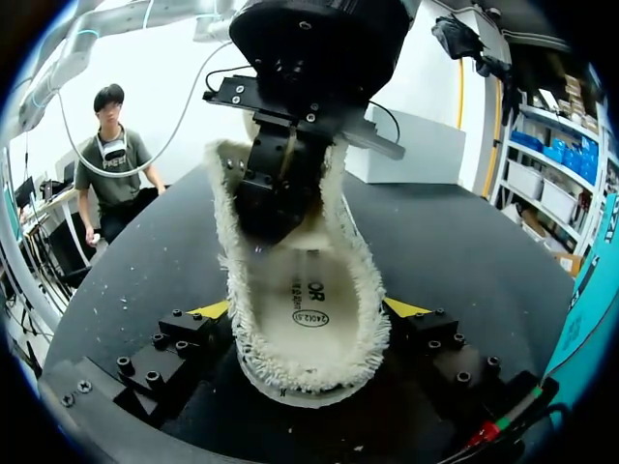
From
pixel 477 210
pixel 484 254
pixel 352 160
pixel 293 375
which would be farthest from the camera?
pixel 352 160

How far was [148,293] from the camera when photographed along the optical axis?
12.2cm

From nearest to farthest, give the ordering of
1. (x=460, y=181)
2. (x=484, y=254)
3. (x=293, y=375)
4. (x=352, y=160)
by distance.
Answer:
(x=293, y=375), (x=484, y=254), (x=352, y=160), (x=460, y=181)

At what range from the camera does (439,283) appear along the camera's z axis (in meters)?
0.144

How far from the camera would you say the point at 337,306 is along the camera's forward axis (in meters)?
0.100

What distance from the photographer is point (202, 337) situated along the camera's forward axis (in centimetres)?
6.5

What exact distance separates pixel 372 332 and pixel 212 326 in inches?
2.75

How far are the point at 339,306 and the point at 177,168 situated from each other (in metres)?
1.754

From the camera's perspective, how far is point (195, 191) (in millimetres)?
317

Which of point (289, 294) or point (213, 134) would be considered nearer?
point (289, 294)

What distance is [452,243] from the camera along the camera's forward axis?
19.6 cm

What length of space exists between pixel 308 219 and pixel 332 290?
5.4cm

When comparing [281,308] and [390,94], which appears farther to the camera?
[390,94]

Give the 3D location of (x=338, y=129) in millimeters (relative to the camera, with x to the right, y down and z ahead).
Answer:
(16, -58, 106)

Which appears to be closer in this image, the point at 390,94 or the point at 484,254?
the point at 484,254

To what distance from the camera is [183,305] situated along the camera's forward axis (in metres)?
0.118

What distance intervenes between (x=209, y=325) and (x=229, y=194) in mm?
70

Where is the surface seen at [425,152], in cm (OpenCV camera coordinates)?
(23.3, -15.9, 35.1)

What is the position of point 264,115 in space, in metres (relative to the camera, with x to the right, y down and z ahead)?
(-0.027, -0.065, 0.102)

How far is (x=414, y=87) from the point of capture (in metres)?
1.310

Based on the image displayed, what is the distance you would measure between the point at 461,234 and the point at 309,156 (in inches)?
8.85

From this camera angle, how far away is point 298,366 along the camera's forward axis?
0.069m

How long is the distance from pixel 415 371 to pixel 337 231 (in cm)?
7.5
